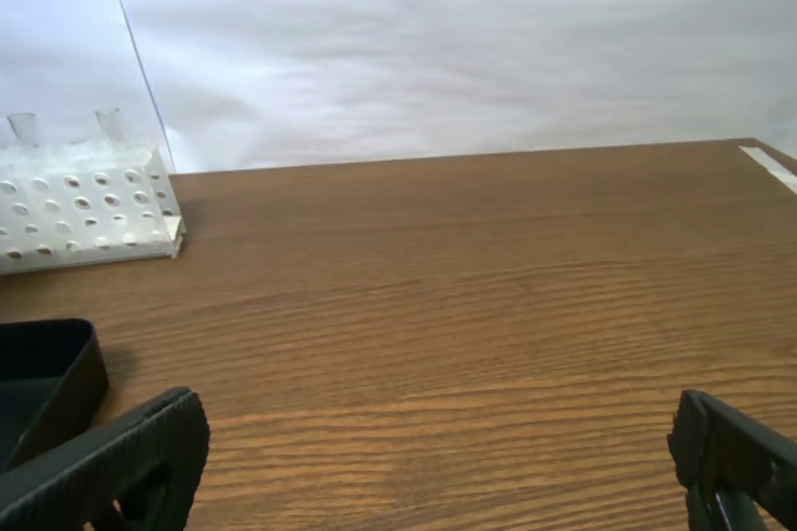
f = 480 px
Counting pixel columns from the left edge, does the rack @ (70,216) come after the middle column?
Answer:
No.
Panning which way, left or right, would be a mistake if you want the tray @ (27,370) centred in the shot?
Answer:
Right.
